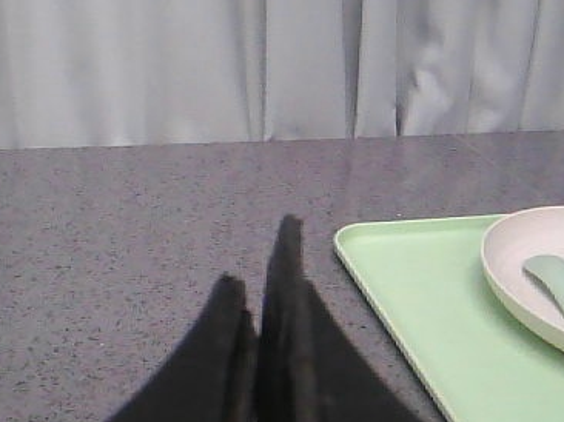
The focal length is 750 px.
> need distance pixel 47,227 to pixel 268,154
In m, please. Format: JSON
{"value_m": 0.265}
> I wonder if pixel 268,154 is further away from the camera than pixel 199,336. Format: JSON
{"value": true}
> Tell me if pixel 111,401 is beyond 0.8 m from the camera. Format: JSON
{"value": false}
